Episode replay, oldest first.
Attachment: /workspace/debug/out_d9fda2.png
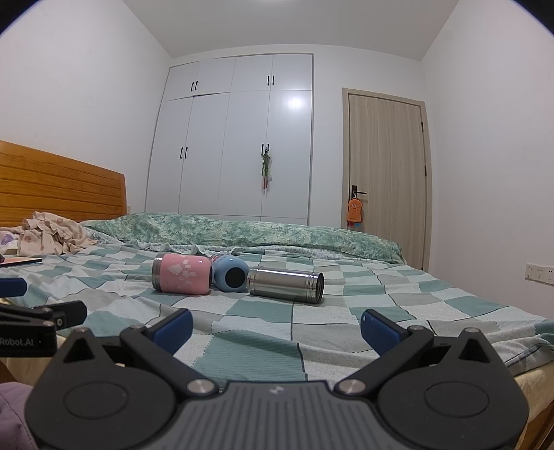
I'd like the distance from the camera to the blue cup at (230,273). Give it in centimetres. 55
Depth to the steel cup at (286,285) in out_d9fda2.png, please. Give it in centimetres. 51
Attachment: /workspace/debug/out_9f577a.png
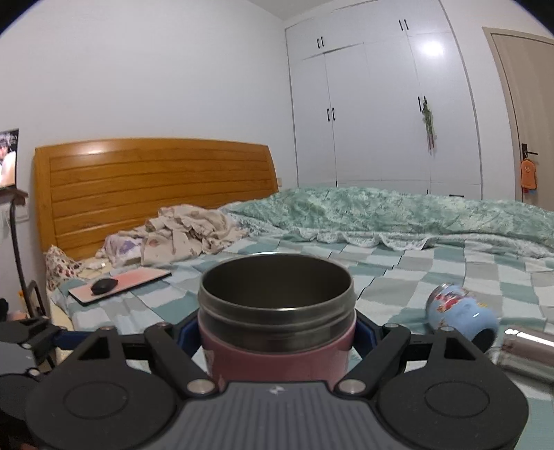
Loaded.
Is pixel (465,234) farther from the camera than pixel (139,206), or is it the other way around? pixel (139,206)
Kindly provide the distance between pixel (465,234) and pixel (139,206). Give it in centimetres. 155
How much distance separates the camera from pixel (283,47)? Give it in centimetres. 218
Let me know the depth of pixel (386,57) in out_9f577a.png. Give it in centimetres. 165
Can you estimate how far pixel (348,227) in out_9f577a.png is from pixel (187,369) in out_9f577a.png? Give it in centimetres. 103
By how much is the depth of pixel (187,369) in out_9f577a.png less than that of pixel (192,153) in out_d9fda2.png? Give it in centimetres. 241
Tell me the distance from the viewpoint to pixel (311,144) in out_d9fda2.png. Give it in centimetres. 235
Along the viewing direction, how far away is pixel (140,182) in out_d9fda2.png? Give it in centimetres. 243
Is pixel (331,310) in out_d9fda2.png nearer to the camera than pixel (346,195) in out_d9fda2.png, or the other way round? pixel (331,310) in out_d9fda2.png
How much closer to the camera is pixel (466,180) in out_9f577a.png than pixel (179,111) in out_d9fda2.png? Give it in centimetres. 89
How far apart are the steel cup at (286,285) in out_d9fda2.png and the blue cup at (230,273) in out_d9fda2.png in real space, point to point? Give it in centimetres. 13
